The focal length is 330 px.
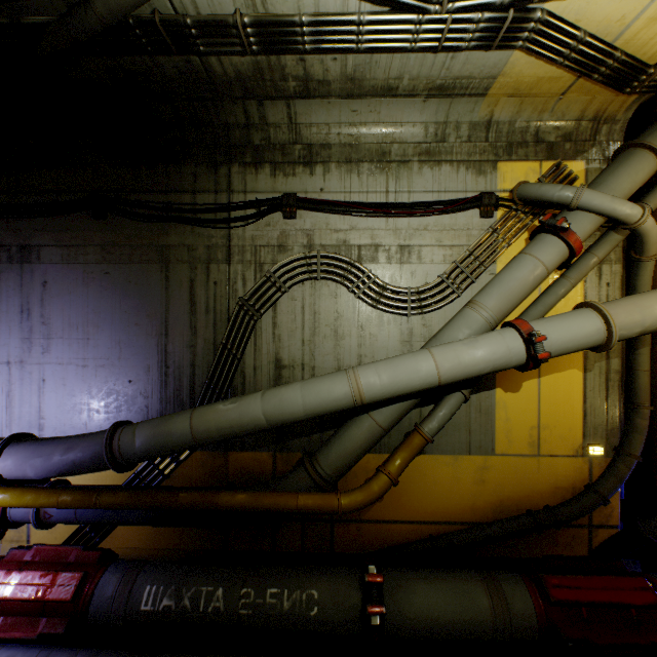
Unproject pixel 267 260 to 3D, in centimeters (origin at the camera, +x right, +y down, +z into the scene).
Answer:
(-95, -107, 512)

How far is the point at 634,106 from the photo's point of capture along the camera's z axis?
4.73 metres

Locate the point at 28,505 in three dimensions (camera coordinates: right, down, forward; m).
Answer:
(-3.77, 2.22, 4.12)

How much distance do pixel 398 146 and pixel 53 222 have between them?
18.2ft

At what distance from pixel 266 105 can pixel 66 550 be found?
6.78 m

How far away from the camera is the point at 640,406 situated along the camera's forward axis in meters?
4.73

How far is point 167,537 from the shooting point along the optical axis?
5172 millimetres

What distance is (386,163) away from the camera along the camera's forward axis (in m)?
5.07

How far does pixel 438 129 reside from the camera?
5.00 m

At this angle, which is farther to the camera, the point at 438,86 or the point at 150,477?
the point at 150,477

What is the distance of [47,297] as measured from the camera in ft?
17.1

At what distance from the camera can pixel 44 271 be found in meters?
5.22

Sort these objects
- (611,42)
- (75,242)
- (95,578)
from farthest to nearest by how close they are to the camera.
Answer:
1. (75,242)
2. (95,578)
3. (611,42)

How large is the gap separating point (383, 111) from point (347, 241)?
195 centimetres

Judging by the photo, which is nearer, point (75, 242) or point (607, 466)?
point (607, 466)

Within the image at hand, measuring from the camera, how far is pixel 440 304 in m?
4.97

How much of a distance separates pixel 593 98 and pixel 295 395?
5.81m

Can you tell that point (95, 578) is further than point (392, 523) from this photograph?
No

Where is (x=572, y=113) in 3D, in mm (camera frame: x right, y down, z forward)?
(3580, -3158, 4824)

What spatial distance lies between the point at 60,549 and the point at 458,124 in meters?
8.25

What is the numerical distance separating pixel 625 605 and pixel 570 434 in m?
2.00

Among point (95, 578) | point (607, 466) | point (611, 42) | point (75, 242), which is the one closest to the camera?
point (611, 42)

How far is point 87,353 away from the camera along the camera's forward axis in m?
5.20
